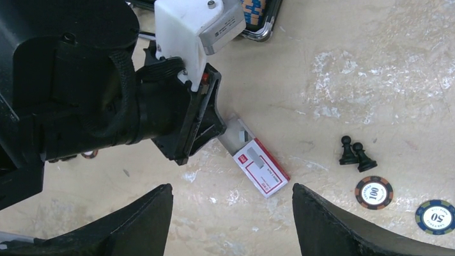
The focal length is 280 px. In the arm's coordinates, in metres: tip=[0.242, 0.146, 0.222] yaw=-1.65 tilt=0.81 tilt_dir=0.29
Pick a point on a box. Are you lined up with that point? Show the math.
Box: at (261, 167)
Spot straight below the gripper: (291, 165)
Offset right in the picture ~ -0.035 m
Offset up in the picture ~ -0.001 m
Picture right, in the arm's axes = (cos(yaw), sin(yaw)) = (cos(-1.65), sin(-1.65)) = (-0.079, -0.997)
Picture up, in the arm's axes = (-sin(yaw), cos(yaw)) = (0.997, -0.079)
Move = offset right * picture right + offset up * picture up = -0.035 * (-0.079, -0.997) + (-0.001) * (0.997, -0.079) = (0.002, 0.035) m
Target = tip + move = (0.242, 0.146) + (0.002, 0.035) = (0.244, 0.181) m
Distance to move = sqrt(0.002**2 + 0.035**2) = 0.035 m
Lined up (within 0.02 m)? 0.035 >= 0.02, so no
